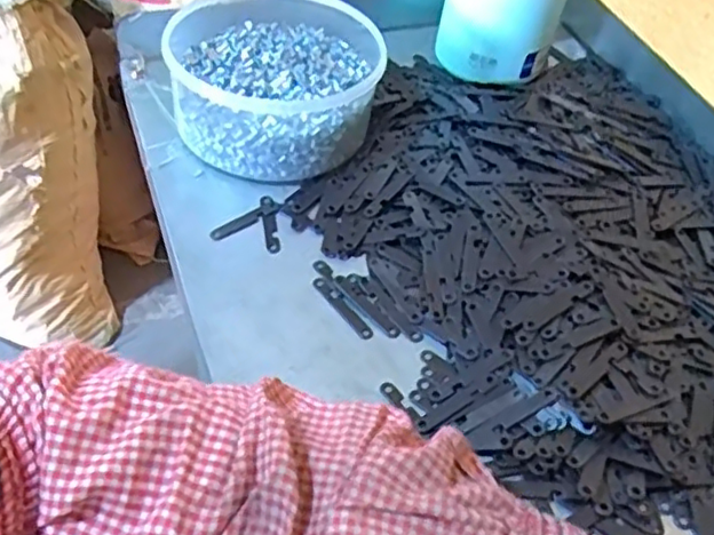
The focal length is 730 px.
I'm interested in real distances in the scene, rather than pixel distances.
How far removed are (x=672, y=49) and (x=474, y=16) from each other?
3.767ft

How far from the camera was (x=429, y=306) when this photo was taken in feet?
1.415

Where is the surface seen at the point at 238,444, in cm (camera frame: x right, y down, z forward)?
(-4.6, 6.8, 27.7)

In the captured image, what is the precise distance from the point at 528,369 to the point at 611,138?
0.231 metres

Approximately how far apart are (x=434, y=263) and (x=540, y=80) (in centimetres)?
23.8

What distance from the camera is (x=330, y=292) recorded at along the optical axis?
0.440 m

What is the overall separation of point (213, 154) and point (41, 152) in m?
0.775

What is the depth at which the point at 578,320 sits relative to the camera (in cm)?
41.8

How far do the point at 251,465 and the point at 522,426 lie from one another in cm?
16.1

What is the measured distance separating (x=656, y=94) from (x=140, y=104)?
407 mm

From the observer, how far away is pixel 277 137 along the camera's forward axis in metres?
0.480

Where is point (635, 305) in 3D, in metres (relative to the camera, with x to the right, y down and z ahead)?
(0.159, 0.022, 0.430)

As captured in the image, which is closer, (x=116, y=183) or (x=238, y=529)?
(x=238, y=529)

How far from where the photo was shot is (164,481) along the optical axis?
26.7 cm

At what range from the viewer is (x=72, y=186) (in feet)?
4.037

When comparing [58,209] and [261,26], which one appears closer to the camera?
[261,26]

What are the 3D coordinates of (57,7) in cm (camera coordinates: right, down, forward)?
(-52.1, -45.3, 125.1)

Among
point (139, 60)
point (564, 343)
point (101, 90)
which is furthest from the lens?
point (101, 90)

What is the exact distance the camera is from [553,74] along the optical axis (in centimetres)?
61.7

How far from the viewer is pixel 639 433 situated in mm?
375

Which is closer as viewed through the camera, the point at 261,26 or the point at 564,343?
the point at 564,343

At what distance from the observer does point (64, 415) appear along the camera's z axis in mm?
264

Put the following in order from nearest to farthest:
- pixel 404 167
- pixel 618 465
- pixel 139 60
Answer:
pixel 618 465
pixel 404 167
pixel 139 60
